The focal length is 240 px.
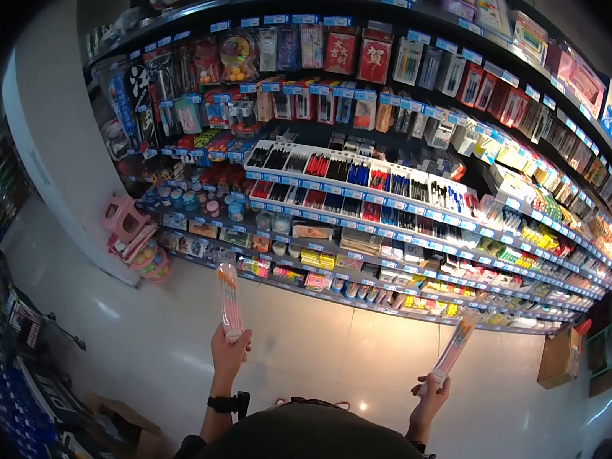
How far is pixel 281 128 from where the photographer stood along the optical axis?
1347 mm

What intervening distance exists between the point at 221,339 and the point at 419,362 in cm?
201.8

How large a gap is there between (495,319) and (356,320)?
1396 millimetres

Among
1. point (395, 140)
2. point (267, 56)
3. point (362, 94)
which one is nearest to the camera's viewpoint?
point (362, 94)

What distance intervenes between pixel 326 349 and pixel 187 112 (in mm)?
1940

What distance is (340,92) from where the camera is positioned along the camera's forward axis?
2.588ft

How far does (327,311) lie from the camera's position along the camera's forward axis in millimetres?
1878

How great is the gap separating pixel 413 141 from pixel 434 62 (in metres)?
0.596

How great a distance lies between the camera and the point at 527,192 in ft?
2.519

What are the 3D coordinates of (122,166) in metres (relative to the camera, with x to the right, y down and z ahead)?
(-1.599, -0.577, 1.527)

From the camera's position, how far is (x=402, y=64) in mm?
733

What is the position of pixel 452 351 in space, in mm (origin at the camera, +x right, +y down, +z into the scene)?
(363, 298, 440)

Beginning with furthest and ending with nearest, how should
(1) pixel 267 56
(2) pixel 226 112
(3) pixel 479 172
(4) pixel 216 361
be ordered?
(2) pixel 226 112, (3) pixel 479 172, (1) pixel 267 56, (4) pixel 216 361

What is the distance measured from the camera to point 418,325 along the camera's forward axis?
171.7cm

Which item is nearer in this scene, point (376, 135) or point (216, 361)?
point (216, 361)

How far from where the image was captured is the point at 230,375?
41.9 cm

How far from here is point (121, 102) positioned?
122.3 centimetres

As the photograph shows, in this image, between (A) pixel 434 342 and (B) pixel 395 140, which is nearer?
(B) pixel 395 140

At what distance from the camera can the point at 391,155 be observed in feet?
4.269

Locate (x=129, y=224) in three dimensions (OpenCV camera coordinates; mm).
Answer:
(-1544, -67, 1632)

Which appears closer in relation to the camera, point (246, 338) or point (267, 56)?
point (246, 338)

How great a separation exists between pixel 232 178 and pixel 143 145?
2.927ft

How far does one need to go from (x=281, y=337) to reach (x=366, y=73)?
182.6 centimetres
